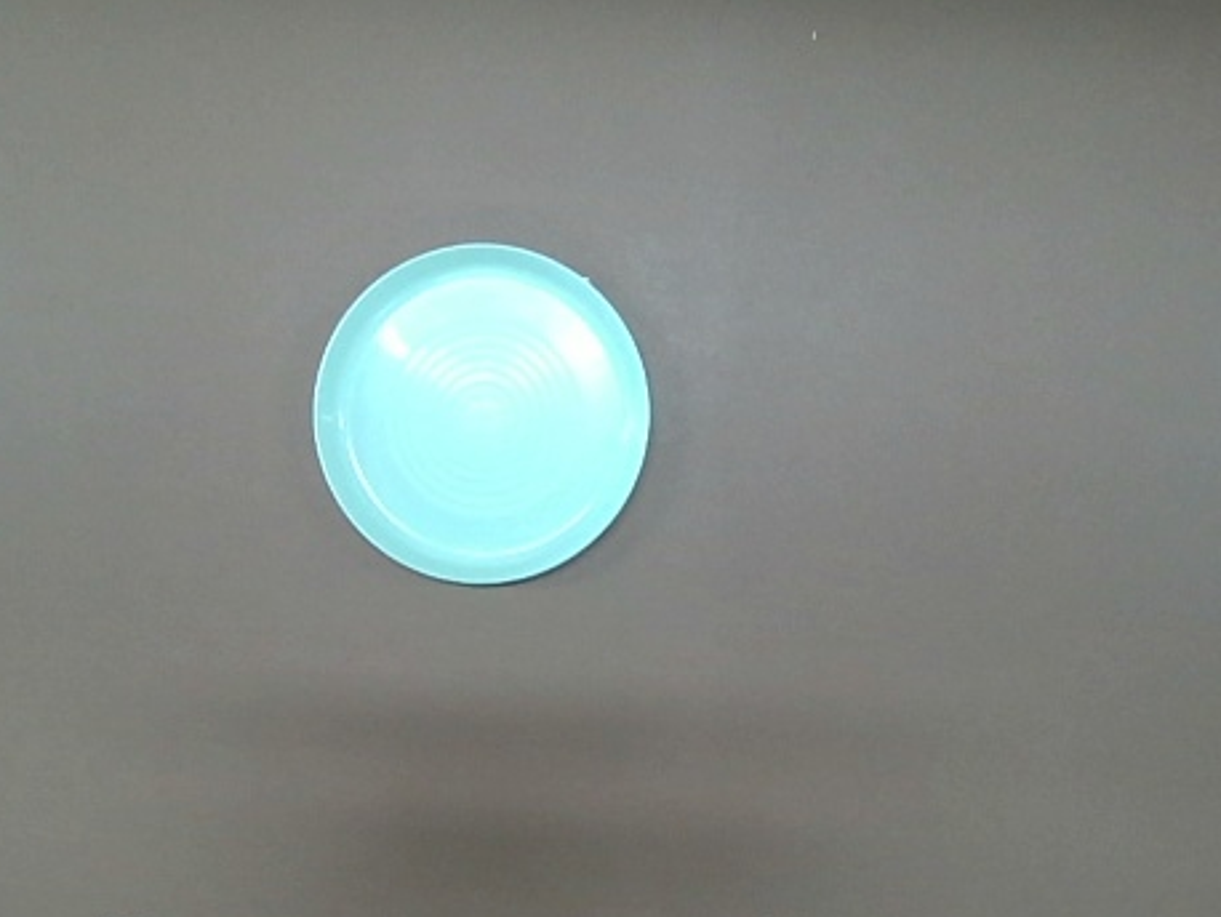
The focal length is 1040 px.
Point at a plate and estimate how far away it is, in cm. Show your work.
Position in the image: (483, 379)
Endpoints: (482, 243), (482, 582)
Size in pixels = 582 - 243 = 339 px
True size ≈ 18.7 cm
Depth = focal length * true size / size in pixels = 1040 * 18.7 / 339 = 57.4 cm
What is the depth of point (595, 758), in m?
0.591
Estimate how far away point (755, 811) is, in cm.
58.7
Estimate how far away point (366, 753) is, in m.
0.599
